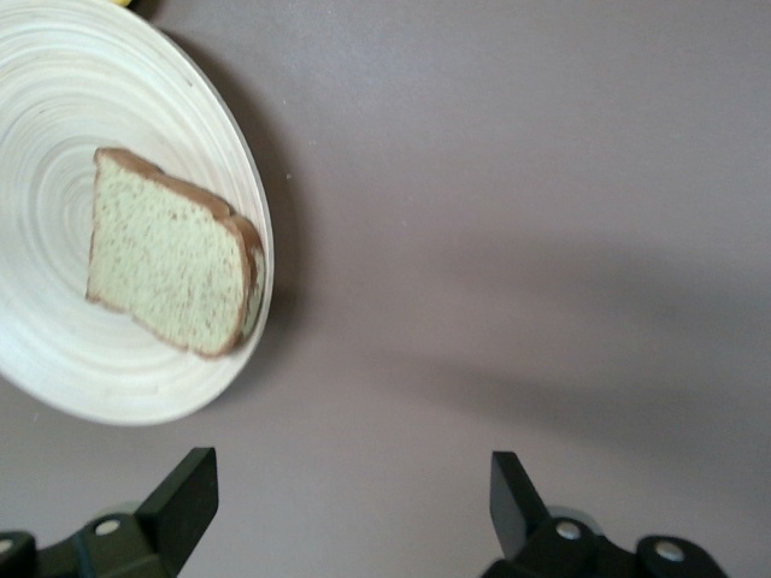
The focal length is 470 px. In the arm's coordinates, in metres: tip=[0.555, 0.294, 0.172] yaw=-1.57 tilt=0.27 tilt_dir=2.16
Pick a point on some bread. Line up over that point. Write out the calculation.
Bread: at (175, 261)
Going straight down, the gripper lands at: (425, 313)
Error right in the picture ~ -0.169 m
Error up in the picture ~ 0.037 m
Picture right, in the arm's axes = (cos(yaw), sin(yaw)) = (cos(-1.57), sin(-1.57)) = (0.001, -1.000)
Picture up, in the arm's axes = (-sin(yaw), cos(yaw)) = (1.000, 0.001)
Move = error right * picture right + error up * picture up = -0.169 * (0.001, -1.000) + 0.037 * (1.000, 0.001) = (0.037, 0.169) m
Target = tip + move = (0.555, 0.294) + (0.037, 0.169) = (0.592, 0.463) m
Distance to move = sqrt(0.037**2 + 0.169**2) = 0.173 m
Lined up already (within 0.02 m)? 0.173 >= 0.02, so no
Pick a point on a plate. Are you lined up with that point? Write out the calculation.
Plate: at (92, 77)
Going straight down, the gripper lands at: (425, 313)
Error right in the picture ~ -0.220 m
Error up in the picture ~ 0.158 m
Picture right, in the arm's axes = (cos(yaw), sin(yaw)) = (cos(-1.57), sin(-1.57)) = (0.001, -1.000)
Picture up, in the arm's axes = (-sin(yaw), cos(yaw)) = (1.000, 0.001)
Move = error right * picture right + error up * picture up = -0.220 * (0.001, -1.000) + 0.158 * (1.000, 0.001) = (0.158, 0.220) m
Target = tip + move = (0.555, 0.294) + (0.158, 0.220) = (0.713, 0.514) m
Distance to move = sqrt(0.158**2 + 0.220**2) = 0.271 m
Lined up (within 0.02 m)? 0.271 >= 0.02, so no
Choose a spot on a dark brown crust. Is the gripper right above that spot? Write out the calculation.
Dark brown crust: at (245, 234)
Going straight down, the gripper lands at: (425, 313)
Error right in the picture ~ -0.107 m
Error up in the picture ~ 0.059 m
Picture right, in the arm's axes = (cos(yaw), sin(yaw)) = (cos(-1.57), sin(-1.57)) = (0.001, -1.000)
Picture up, in the arm's axes = (-sin(yaw), cos(yaw)) = (1.000, 0.001)
Move = error right * picture right + error up * picture up = -0.107 * (0.001, -1.000) + 0.059 * (1.000, 0.001) = (0.059, 0.107) m
Target = tip + move = (0.555, 0.294) + (0.059, 0.107) = (0.614, 0.401) m
Distance to move = sqrt(0.059**2 + 0.107**2) = 0.122 m
Lined up (within 0.02 m)? 0.122 >= 0.02, so no
